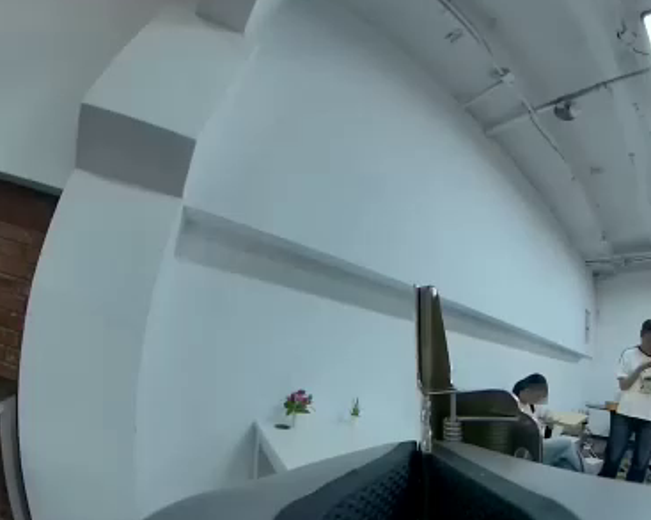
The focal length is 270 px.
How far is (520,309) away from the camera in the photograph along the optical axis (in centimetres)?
182.6

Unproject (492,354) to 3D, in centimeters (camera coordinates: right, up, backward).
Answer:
(133.6, -75.2, -179.3)

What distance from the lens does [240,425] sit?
3.401 ft

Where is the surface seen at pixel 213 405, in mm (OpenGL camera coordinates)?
(-488, -562, -1020)

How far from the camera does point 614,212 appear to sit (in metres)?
2.25

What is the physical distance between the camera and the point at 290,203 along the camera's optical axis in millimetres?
1153

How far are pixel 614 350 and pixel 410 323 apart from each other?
443.8 centimetres

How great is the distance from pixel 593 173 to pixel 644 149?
63.6 cm

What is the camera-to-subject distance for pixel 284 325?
1203mm

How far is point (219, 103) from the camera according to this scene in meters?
0.96

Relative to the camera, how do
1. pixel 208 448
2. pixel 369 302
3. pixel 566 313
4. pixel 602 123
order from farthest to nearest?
pixel 566 313 → pixel 602 123 → pixel 369 302 → pixel 208 448

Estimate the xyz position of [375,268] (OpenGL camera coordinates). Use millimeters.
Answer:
(231, -39, -1267)

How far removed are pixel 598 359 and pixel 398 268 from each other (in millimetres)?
4650

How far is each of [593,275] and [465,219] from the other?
4141 millimetres

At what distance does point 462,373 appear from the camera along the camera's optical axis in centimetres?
160.5

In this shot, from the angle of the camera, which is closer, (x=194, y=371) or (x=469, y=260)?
(x=194, y=371)

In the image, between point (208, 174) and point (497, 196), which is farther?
point (497, 196)

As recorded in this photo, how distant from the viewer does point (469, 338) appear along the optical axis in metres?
1.69

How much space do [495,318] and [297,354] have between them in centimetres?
143.5

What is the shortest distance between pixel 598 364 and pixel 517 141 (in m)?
4.07

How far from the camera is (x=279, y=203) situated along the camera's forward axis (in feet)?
3.73

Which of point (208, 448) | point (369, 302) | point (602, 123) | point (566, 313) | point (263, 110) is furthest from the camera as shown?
point (566, 313)

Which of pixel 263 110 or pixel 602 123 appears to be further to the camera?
pixel 602 123
